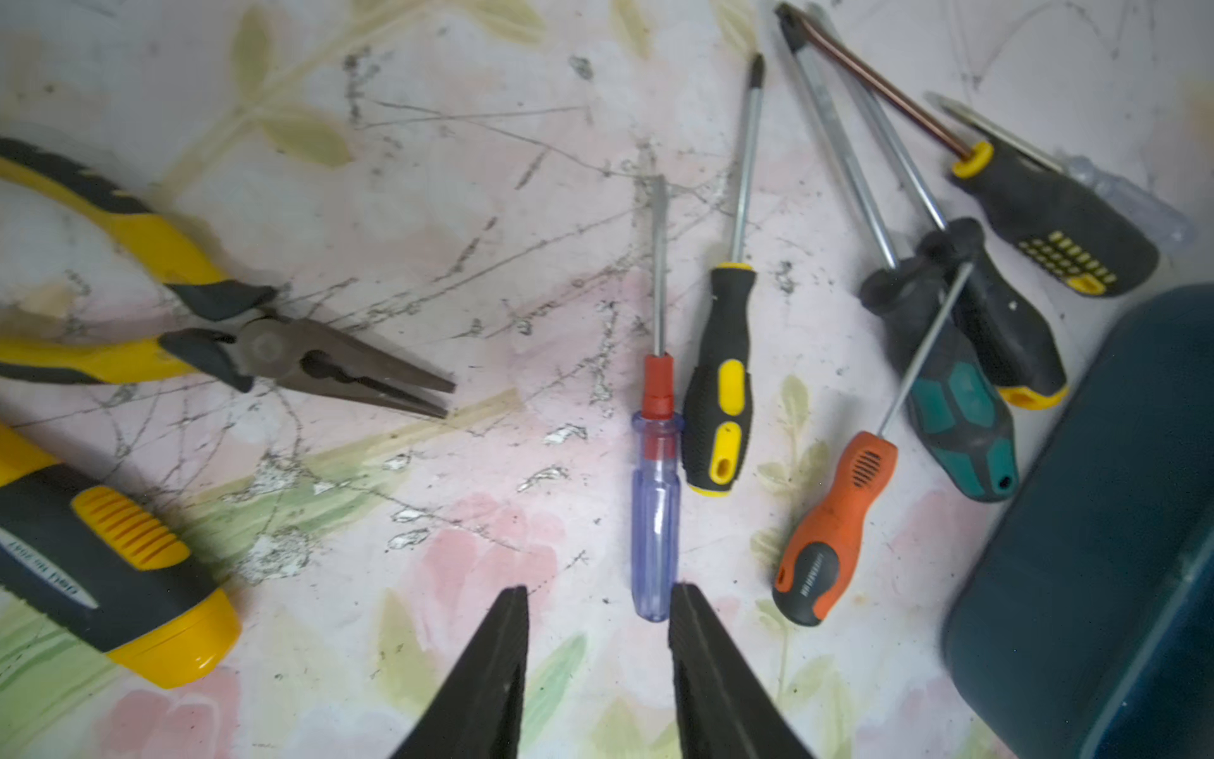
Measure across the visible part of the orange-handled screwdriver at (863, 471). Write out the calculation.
Physical size ≈ 15.9 cm
Endpoints: (790, 619), (969, 262)
Size in pixels = √((969 − 790)² + (619 − 262)²) = 399 px
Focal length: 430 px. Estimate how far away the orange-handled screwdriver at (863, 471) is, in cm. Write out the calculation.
Distance = focal length × physical size / size in pixels = 430 × 15.9 / 399 = 17.1 cm
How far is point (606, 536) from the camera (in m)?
0.185
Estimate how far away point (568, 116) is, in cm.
15.7
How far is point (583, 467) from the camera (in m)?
0.179
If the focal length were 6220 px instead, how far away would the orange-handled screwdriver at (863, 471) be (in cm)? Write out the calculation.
Distance = focal length × physical size / size in pixels = 6220 × 15.9 / 399 = 247.9 cm
